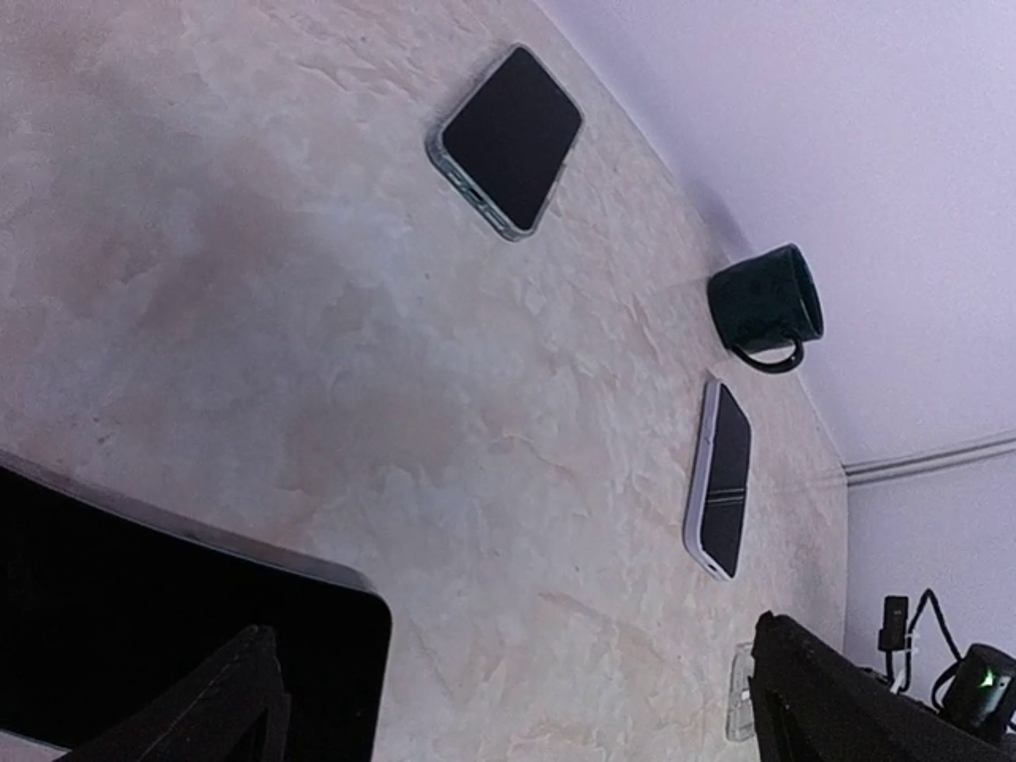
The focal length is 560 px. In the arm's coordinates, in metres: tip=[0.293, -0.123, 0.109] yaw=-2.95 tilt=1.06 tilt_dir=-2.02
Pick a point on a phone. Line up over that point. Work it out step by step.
Phone: pixel (502, 146)
Spot straight below the gripper: (293, 615)
Gap right in the image ≈ 0.089 m
Gap up in the image ≈ 0.229 m
Image right, in the arm's axes = (cos(yaw), sin(yaw)) = (cos(-2.95), sin(-2.95)) = (-0.982, -0.190)
Image up, in the arm's axes = (-sin(yaw), cos(yaw)) = (0.190, -0.982)
Move = gap right × image right + gap up × image up = 0.089 × (-0.982, -0.190) + 0.229 × (0.190, -0.982) = (-0.044, -0.242) m
Goal = tip + move = (0.293, -0.123) + (-0.044, -0.242) = (0.249, -0.365) m
Distance to move = √((-0.044)² + (-0.242)²) = 0.246 m
Lined up already (within 0.02 m)? 0.246 ≥ 0.02, so no
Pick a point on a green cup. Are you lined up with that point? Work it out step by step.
Green cup: pixel (764, 300)
Spot straight below the gripper: (293, 615)
Gap right in the image ≈ 0.358 m
Gap up in the image ≈ 0.219 m
Image right, in the arm's axes = (cos(yaw), sin(yaw)) = (cos(-2.95), sin(-2.95)) = (-0.982, -0.190)
Image up, in the arm's axes = (-sin(yaw), cos(yaw)) = (0.190, -0.982)
Move = gap right × image right + gap up × image up = 0.358 × (-0.982, -0.190) + 0.219 × (0.190, -0.982) = (-0.310, -0.283) m
Goal = tip + move = (0.293, -0.123) + (-0.310, -0.283) = (-0.017, -0.406) m
Distance to move = √((-0.310)² + (-0.283)²) = 0.420 m
Lined up (within 0.02 m)? 0.420 ≥ 0.02, so no
